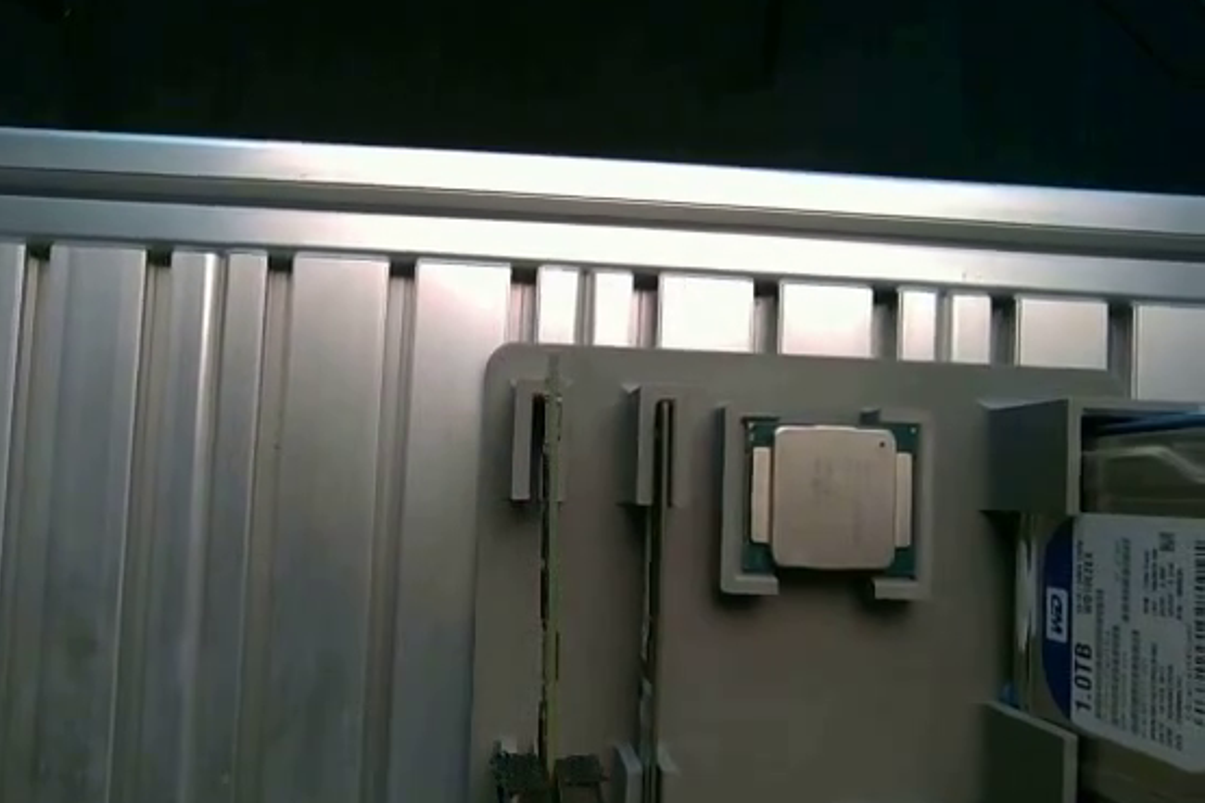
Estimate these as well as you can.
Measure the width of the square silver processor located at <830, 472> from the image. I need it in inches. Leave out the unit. 1.5
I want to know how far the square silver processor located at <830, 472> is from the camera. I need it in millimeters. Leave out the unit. 257
